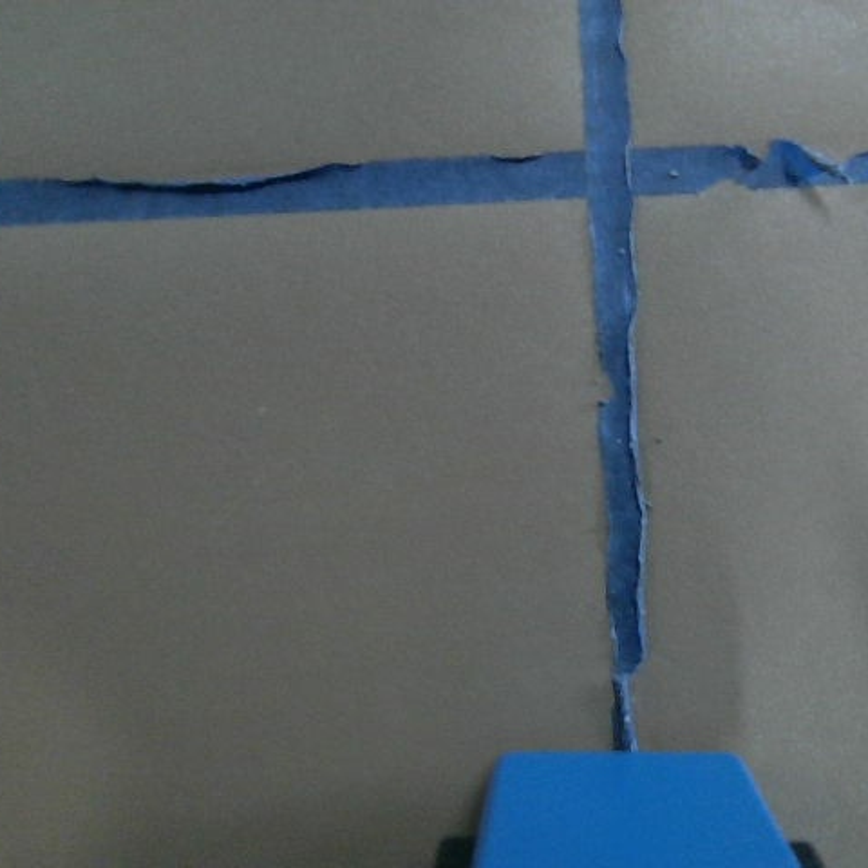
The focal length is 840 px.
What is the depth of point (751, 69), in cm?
17.5
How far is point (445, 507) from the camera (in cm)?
17.6
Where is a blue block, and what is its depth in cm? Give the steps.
Location: (561, 809)
Endpoints: (485, 810), (767, 810)
Apparent span = 767 - 485 = 282 px
True span ≈ 4.7 cm
Depth = focal length × true span / apparent span = 840 × 4.7 / 282 = 14.0 cm
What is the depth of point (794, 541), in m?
0.176
